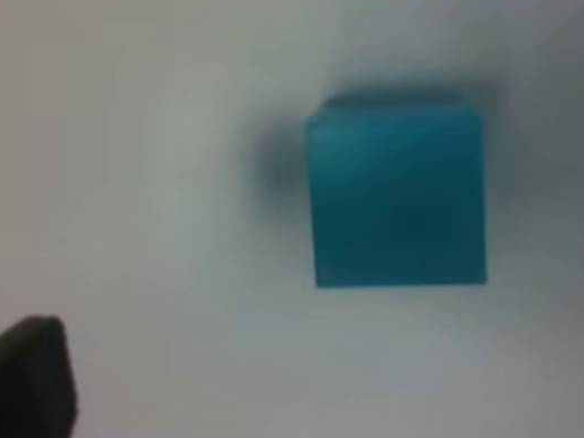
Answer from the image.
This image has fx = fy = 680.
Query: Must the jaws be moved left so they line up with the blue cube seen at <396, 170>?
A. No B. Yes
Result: A
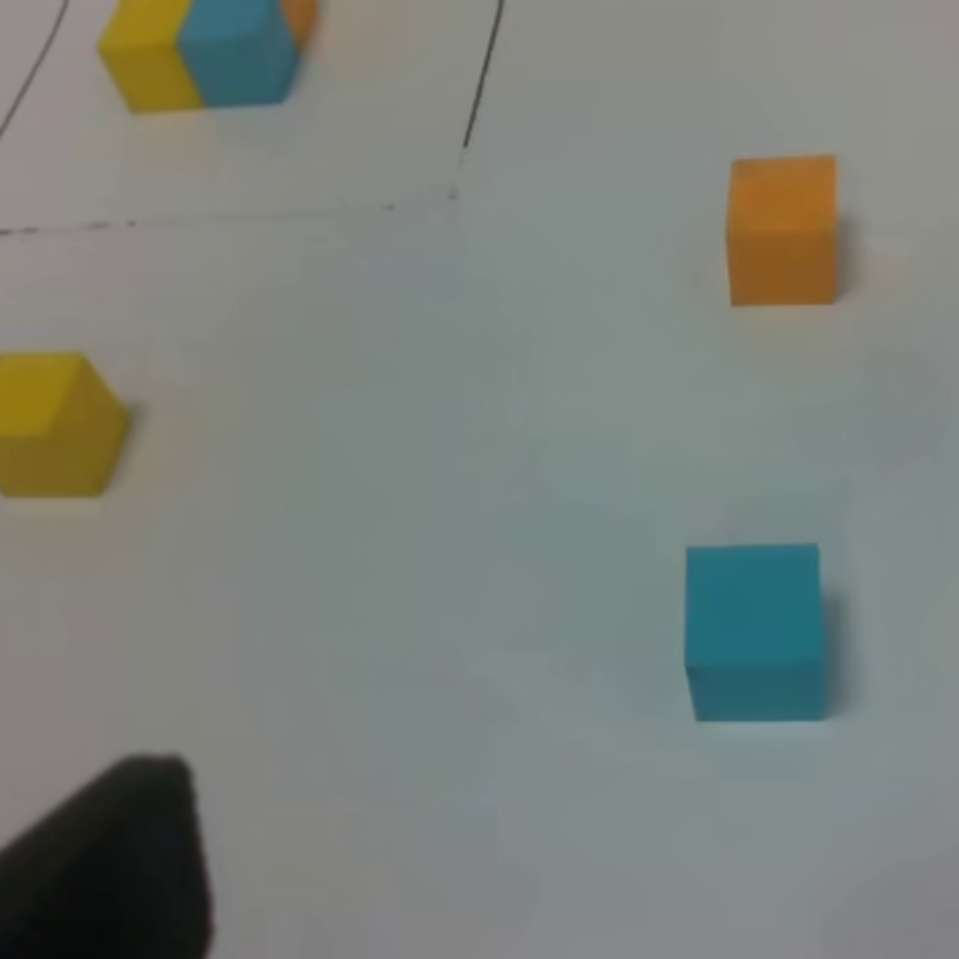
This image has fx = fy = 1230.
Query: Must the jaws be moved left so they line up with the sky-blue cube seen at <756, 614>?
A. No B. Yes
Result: A
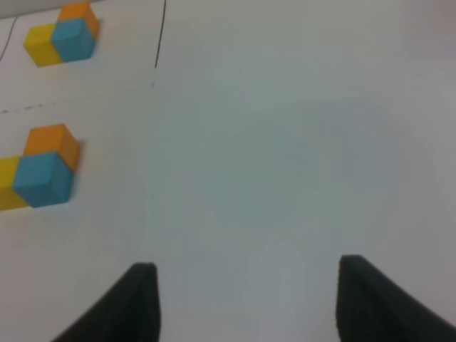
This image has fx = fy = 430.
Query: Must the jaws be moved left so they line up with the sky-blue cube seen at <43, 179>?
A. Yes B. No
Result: A
